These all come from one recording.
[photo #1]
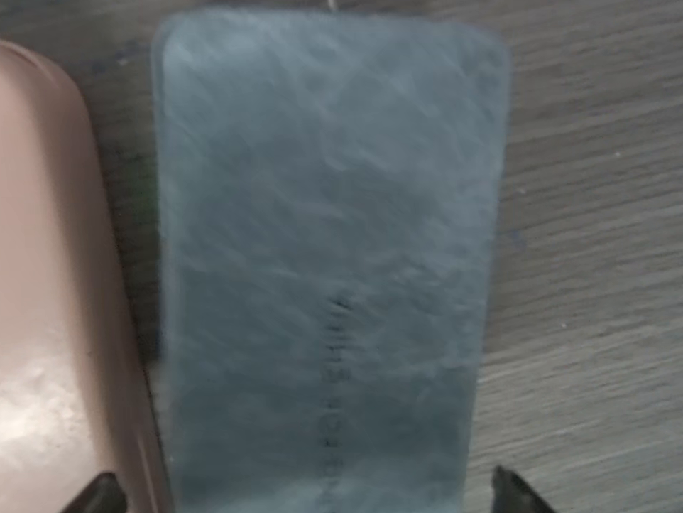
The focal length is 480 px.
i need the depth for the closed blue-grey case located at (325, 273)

Around 3.4 inches.

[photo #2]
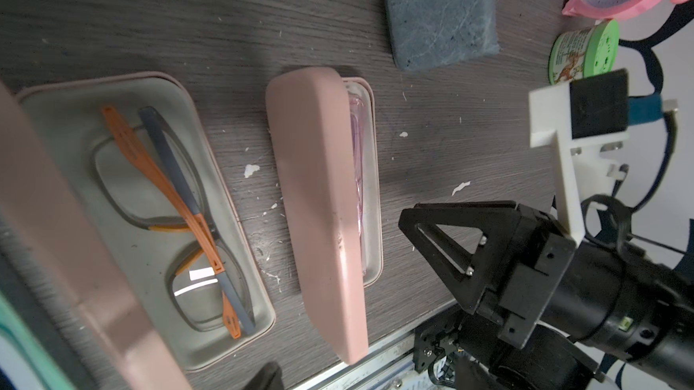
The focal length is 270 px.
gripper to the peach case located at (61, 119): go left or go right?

Left.

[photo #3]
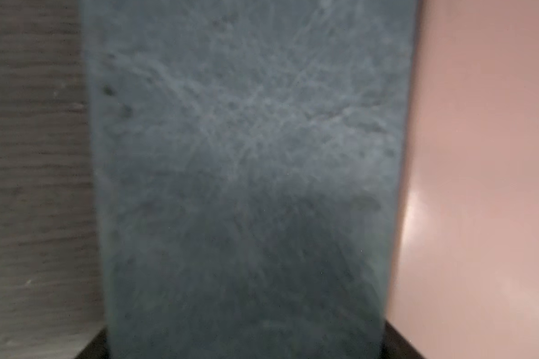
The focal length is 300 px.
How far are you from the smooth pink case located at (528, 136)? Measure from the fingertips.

Around 3.8 inches.

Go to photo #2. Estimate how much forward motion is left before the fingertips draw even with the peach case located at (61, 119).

Around 2.7 inches.

